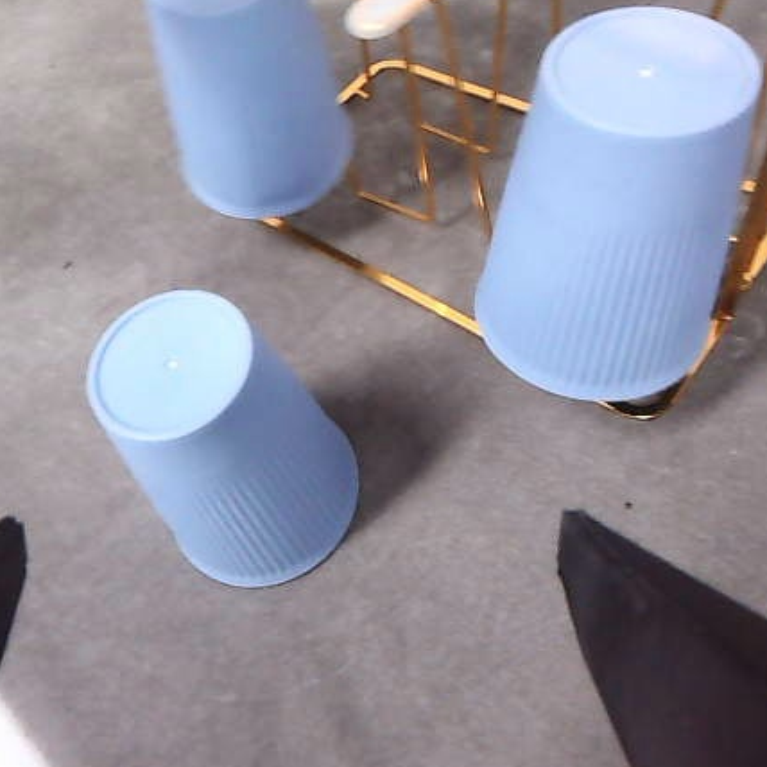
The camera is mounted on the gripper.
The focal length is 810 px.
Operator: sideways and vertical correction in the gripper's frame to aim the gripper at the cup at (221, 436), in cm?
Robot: left: 2.2, down: 4.2
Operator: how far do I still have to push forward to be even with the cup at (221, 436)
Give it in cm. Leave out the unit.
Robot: 11.5
